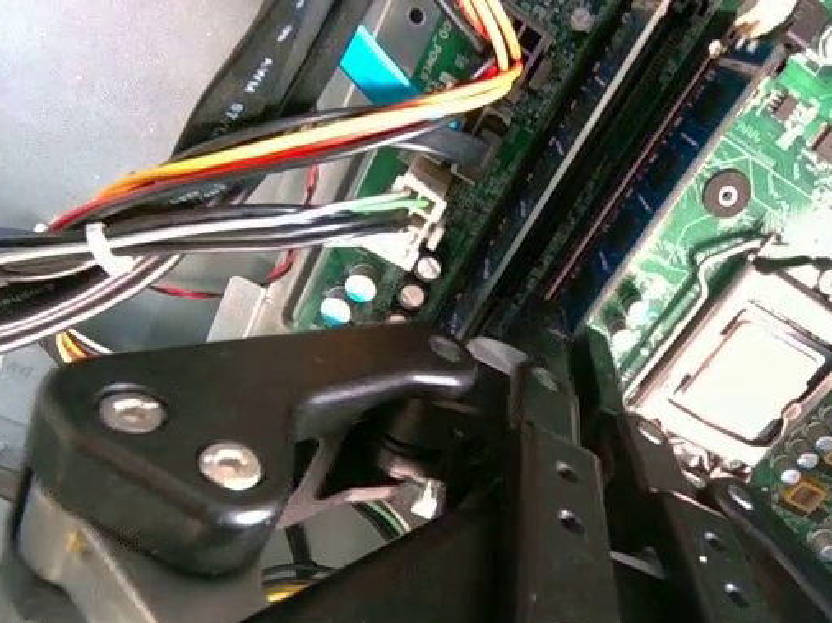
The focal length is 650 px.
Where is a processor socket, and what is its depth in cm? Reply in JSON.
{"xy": [742, 373], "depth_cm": 18.3}
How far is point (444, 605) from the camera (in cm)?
7.4
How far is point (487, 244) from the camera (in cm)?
16.1
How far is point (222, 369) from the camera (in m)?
0.086
